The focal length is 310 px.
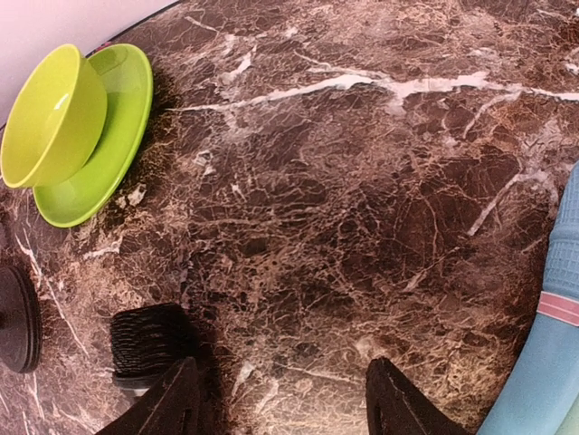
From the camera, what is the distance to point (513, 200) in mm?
119

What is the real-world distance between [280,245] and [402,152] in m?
0.07

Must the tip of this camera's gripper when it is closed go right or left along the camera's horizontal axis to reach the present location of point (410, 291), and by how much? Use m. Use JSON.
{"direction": "right", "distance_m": 0.058}

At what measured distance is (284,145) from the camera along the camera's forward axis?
160 mm

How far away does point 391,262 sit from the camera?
0.440 ft

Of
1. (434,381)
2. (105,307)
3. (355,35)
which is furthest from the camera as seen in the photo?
(105,307)

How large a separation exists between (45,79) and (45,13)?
98 millimetres

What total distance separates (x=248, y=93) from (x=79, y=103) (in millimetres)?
108

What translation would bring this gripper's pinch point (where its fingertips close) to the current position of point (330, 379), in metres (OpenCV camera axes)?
(0.023, 0.025, 0.040)

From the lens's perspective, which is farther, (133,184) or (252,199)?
(133,184)

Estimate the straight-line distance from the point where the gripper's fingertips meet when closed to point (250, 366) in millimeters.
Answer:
60

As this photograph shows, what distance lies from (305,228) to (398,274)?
0.161 ft

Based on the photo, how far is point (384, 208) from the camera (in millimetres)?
139

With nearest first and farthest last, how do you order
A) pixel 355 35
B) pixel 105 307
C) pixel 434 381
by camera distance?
pixel 434 381 → pixel 355 35 → pixel 105 307

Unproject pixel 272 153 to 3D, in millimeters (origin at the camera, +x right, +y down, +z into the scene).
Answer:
(-4, -34, 161)

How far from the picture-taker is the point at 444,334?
0.396 feet

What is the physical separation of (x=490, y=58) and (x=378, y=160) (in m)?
0.09

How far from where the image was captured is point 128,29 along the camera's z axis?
0.831ft

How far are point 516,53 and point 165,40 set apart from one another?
24.7 cm

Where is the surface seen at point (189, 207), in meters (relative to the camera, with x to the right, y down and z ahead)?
(-0.052, -0.006, 0.172)

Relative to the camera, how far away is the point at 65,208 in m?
0.20

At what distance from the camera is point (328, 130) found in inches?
6.03

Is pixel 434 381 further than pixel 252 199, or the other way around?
pixel 252 199

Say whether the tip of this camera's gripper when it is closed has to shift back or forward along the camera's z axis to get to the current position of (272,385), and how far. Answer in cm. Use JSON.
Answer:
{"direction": "forward", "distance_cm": 4.7}

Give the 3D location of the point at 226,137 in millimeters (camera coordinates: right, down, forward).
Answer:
(-31, -46, 172)

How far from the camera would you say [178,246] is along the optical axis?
17.1 centimetres
